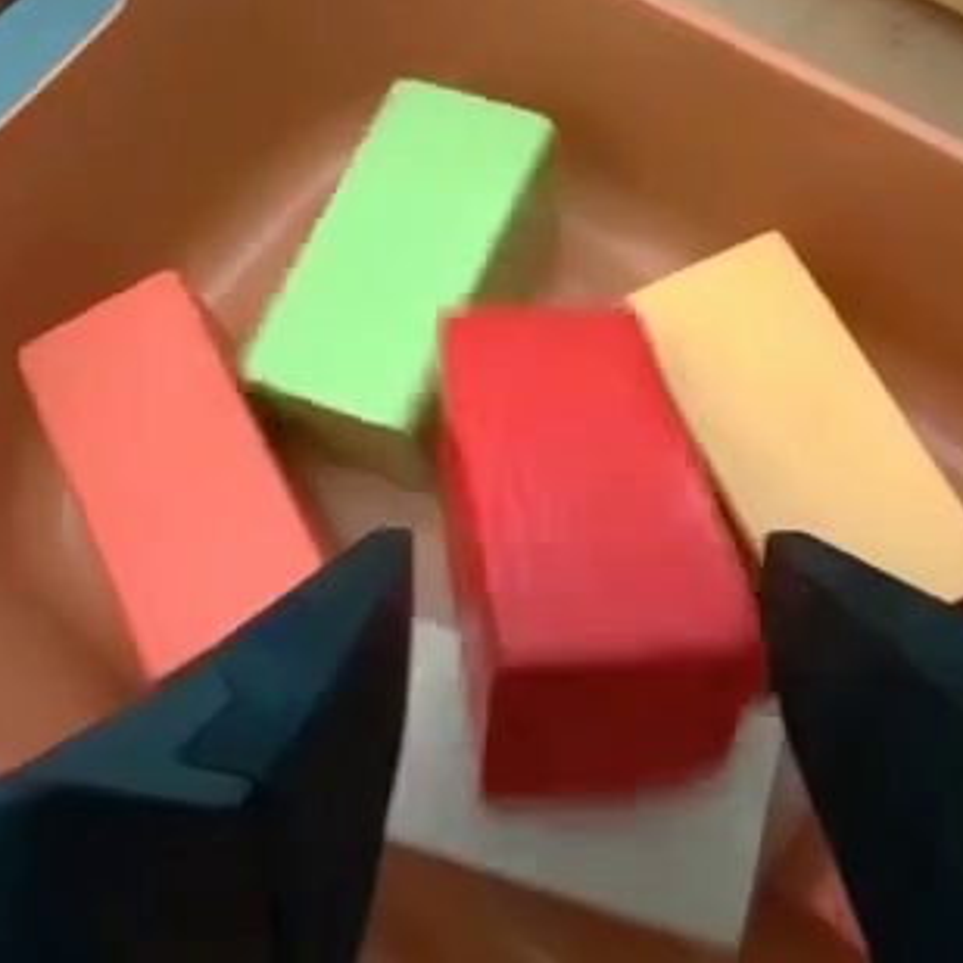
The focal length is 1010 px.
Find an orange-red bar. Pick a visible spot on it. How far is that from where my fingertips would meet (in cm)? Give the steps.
Where the fingertips would meet: at (588, 592), depth ≈ 11.0 cm
Orange-red bar: at (160, 465), depth ≈ 14.9 cm
Forward = object depth - fingertip depth = 14.9 - 11.0 = 3.9 cm
Right of the fingertips ≈ -5.9 cm
Down from the fingertips ≈ -1.2 cm
Straight-line distance = √(forward² + right² + down²) = √(3.9² + (-5.9)² + (-1.2)²) = 7.2 cm
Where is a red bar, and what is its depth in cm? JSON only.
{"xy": [587, 546], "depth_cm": 10.8}
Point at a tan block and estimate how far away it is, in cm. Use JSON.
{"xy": [581, 818], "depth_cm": 12.4}
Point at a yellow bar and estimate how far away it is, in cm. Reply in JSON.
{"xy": [818, 422], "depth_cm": 14.2}
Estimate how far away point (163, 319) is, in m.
0.157
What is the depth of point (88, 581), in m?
0.169
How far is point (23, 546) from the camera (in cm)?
16.6
